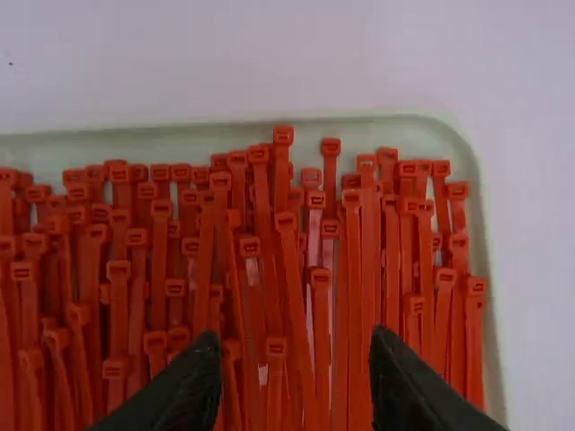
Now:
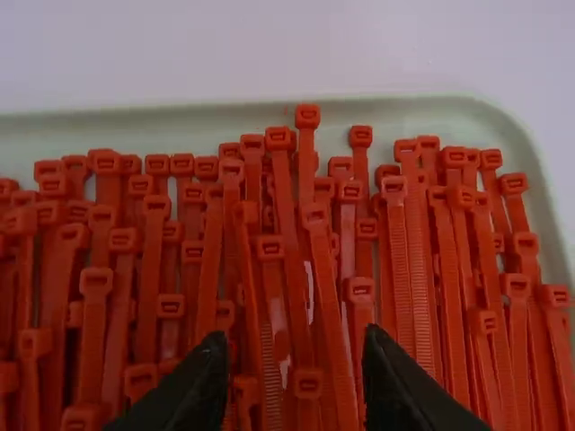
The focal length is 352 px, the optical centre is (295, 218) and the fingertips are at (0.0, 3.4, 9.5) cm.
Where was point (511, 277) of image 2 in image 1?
[441, 270]
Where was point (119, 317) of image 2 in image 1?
[138, 296]
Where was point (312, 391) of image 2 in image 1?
[279, 352]
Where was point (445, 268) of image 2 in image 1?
[389, 261]
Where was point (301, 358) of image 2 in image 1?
[272, 328]
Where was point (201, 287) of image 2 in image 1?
[198, 275]
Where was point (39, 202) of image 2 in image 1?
[70, 207]
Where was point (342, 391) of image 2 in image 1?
[302, 352]
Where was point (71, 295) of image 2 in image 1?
[101, 279]
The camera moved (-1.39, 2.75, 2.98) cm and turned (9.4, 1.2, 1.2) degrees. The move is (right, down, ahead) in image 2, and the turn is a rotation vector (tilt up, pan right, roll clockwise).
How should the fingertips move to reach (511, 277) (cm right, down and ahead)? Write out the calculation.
Match in image 1: (441, 270)
Lens distortion: small
Corrected for the turn = (441, 270) rotated by (-9.4, -1.2, -1.2) degrees = (439, 327)
Parallax in x = 439 − 511 = -72 px
Pixels from centre = 439 − 295 = 144 px
Depth = (focal length × move right − pixels from centre × move ahead) ÷ parallax = (352 × (-1.39) − 144 × 2.98) ÷ (-72) = (-489.28 − 429.12) ÷ (-72) = -918.4 ÷ (-72) = 12.8 cm
Right of the camera ≈ 8.0 cm
Down from the camera ≈ 2.1 cm
Offset = (right, down, depth) − fingertips = (8.0, 2.1, 12.8) − (0.0, 3.4, 9.5) = (8.0, -1.3, 3.3) cm
Is that point where the fingertips would close? no
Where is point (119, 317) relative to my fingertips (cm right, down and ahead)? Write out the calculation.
Match in image 1: (138, 296)
Lens distortion: small
Corrected for the turn = (138, 296) rotated by (-9.4, -1.2, -1.2) degrees = (123, 364)
Parallax in y = 364 − 317 = 47 px
Pixels from centre = 364 − 218 = 146 px
Depth = (focal length × move down − pixels from centre × move ahead) ÷ parallax = (352 × 2.75 − 146 × 2.98) ÷ 47 = (968 − 435.08) ÷ 47 = 532.92 ÷ 47 = 11.3 cm
Right of the camera = (x − centre x) × depth ÷ focal length = (119 − 295) × 11.3 ÷ 352 = -5.7 cm
Down from the camera = (y − centre y) × depth ÷ focal length = (317 − 218) × 11.3 ÷ 352 = 3.2 cm
Offset = (right, down, depth) − fingertips = (-5.7, 3.2, 11.3) − (0.0, 3.4, 9.5) = (-5.7, -0.2, 1.8) cm
Is that point where the fingertips would close? no
